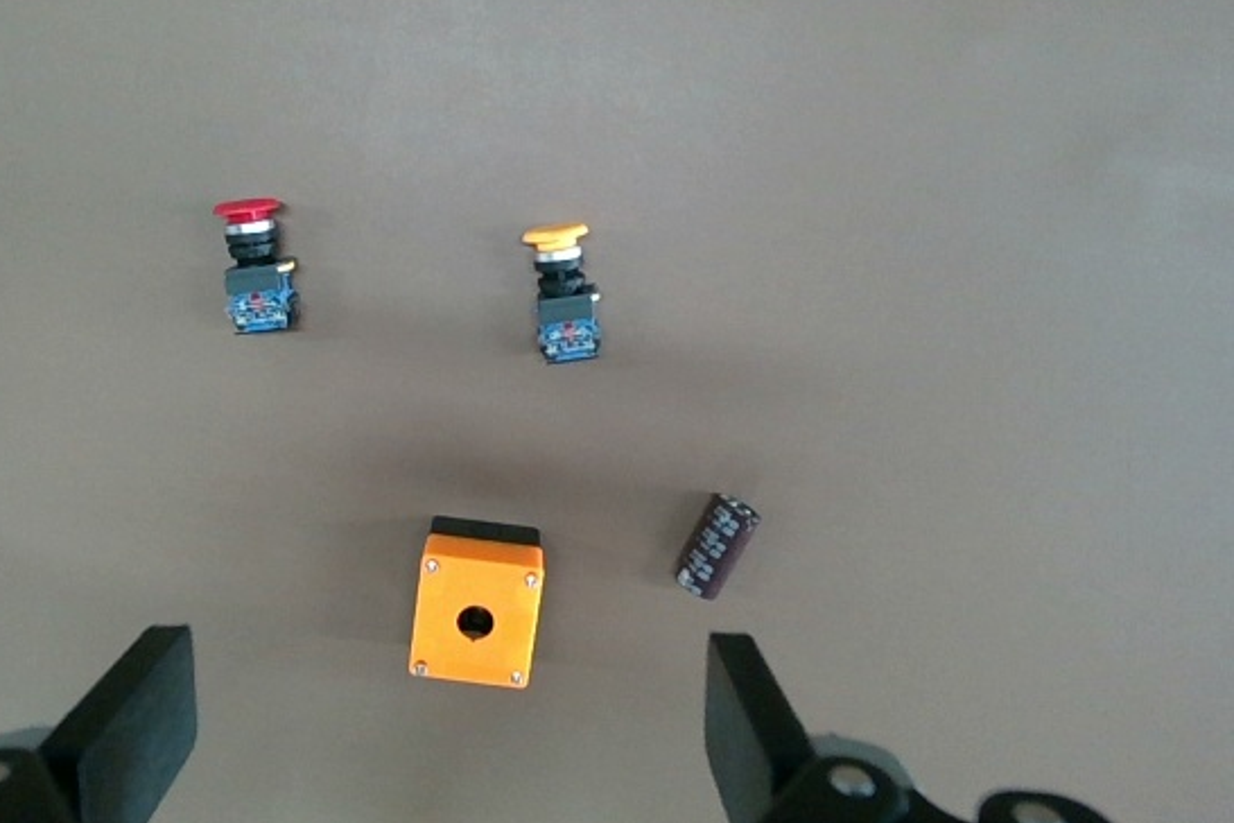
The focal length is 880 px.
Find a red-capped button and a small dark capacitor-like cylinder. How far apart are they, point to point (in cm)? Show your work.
Red-capped button: at (251, 209), depth ≈ 50.6 cm
Small dark capacitor-like cylinder: at (728, 523), depth ≈ 54.7 cm
Offset in the image plane ≈ 34.4 cm
Depth offset = 54.7 - 50.6 = 4.1 cm
Total distance = √(offset in the image plane² + depth offset²) = √(34.4² + 4.1²) = 34.6 cm
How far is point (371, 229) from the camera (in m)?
0.536
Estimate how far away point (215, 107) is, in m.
0.523
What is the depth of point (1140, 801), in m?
0.605
